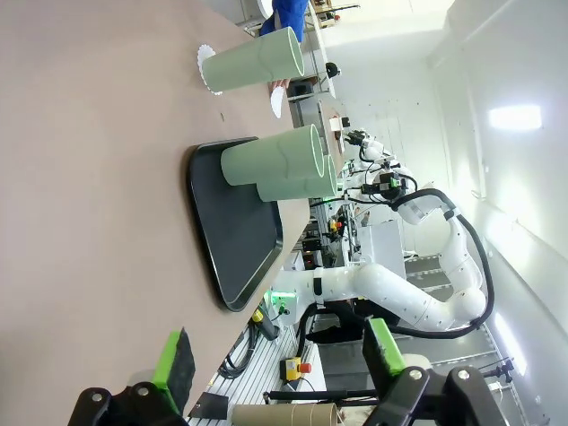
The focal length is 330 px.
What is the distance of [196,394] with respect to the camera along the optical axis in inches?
14.11

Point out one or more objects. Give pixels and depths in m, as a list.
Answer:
- tray (236, 241): 0.549 m
- cups (271, 160): 0.495 m

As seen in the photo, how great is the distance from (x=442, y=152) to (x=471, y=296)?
4.855 metres

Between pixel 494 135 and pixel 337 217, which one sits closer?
pixel 337 217

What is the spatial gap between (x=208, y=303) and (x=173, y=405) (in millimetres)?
355

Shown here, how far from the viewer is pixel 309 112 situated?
5297 millimetres

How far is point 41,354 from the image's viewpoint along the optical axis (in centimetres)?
18.1

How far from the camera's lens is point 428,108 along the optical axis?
4877mm

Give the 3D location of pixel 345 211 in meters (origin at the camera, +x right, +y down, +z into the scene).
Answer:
(0.540, -0.016, 2.845)

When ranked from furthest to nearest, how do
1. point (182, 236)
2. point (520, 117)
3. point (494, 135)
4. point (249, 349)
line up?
point (494, 135) > point (520, 117) > point (249, 349) > point (182, 236)

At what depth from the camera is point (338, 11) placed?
4382 mm

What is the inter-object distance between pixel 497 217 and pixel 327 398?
11.591 feet

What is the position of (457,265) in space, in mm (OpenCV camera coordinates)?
(573, 174, 962)

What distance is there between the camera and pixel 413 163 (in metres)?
5.265

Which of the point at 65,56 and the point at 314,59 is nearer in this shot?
the point at 65,56

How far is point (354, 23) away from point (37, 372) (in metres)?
4.309

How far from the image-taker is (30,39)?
18.9cm

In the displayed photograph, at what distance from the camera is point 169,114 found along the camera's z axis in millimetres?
402
